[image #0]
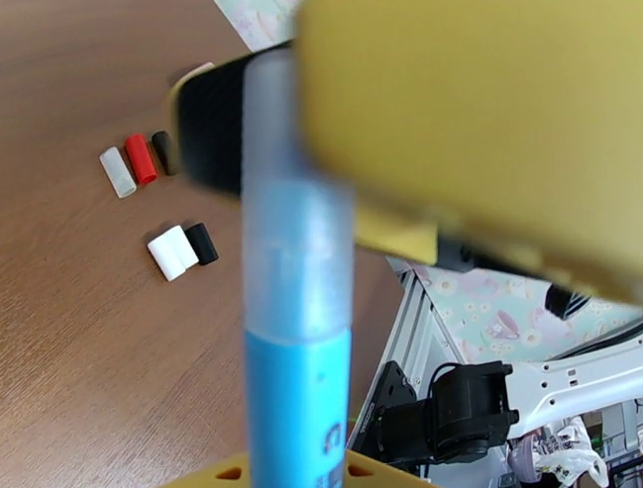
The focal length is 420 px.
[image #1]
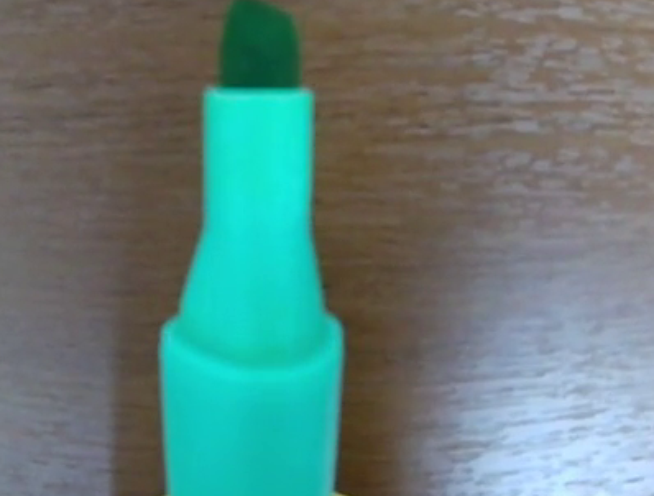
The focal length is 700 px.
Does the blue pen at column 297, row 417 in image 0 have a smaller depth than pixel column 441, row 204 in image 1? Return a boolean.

true

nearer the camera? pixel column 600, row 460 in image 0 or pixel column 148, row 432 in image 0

pixel column 148, row 432 in image 0

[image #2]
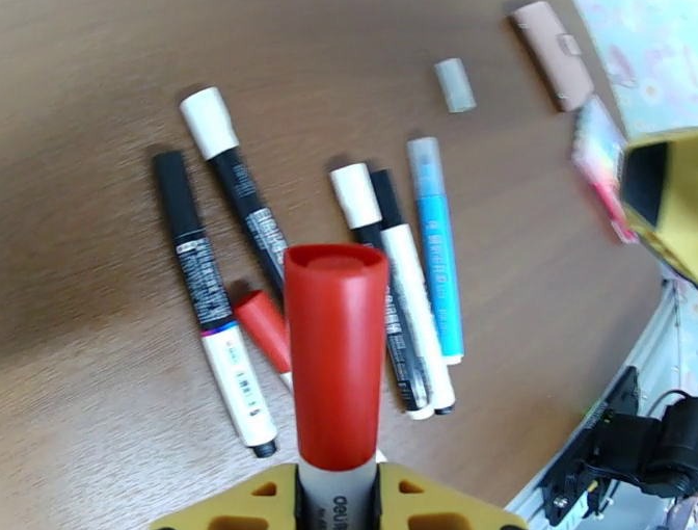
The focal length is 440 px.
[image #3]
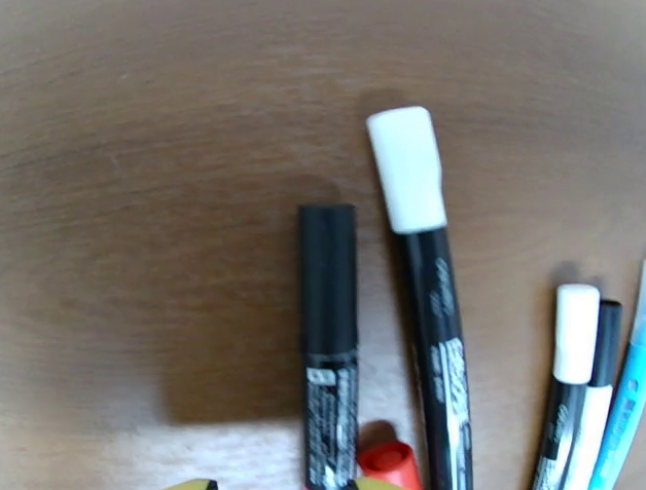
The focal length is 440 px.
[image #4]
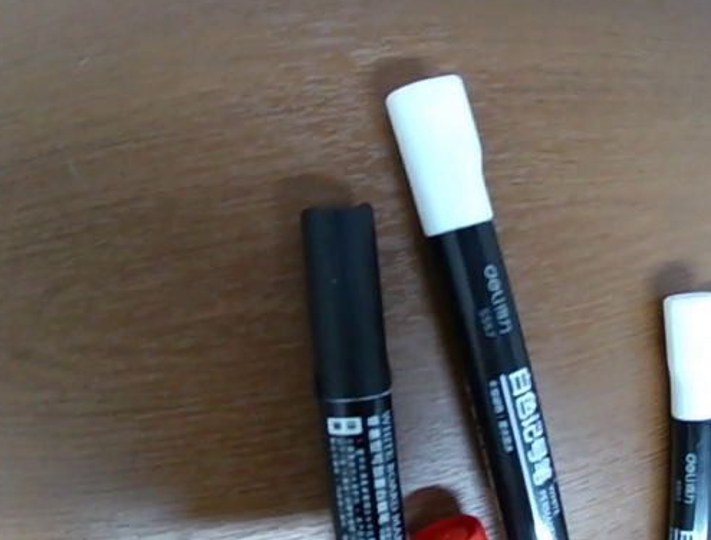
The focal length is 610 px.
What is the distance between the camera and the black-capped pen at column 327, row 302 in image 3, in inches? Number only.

4.2

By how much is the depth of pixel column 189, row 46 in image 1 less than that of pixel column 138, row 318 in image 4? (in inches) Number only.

1.5

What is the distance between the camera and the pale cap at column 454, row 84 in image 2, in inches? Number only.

10.6

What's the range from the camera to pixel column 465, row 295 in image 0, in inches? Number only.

25.5

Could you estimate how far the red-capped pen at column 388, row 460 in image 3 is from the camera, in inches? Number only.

4.6

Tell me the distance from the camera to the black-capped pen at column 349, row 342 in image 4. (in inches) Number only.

4.6

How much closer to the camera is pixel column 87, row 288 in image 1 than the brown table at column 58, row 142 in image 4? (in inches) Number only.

1.1

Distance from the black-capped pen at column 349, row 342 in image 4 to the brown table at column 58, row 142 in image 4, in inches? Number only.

3.1

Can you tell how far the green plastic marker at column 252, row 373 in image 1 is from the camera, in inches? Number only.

1.9

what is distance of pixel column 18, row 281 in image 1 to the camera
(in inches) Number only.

3.7

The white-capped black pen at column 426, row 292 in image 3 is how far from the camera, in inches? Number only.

4.4

